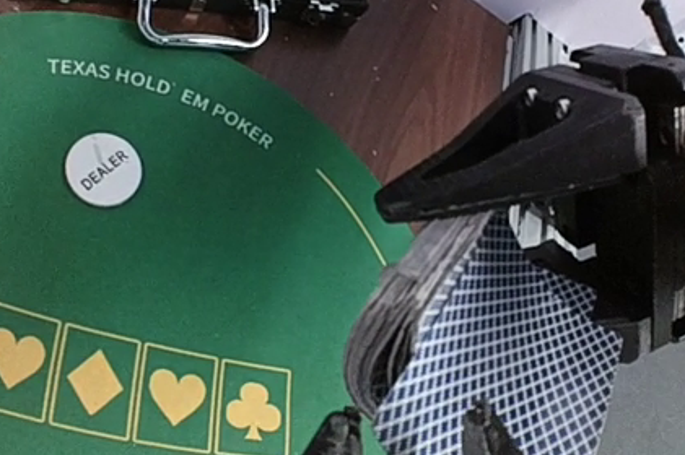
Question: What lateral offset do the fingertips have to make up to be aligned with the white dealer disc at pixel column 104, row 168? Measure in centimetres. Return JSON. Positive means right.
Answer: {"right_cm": -18.3}

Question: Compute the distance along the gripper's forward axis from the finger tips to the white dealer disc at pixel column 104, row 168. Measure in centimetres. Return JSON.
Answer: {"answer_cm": 19.4}

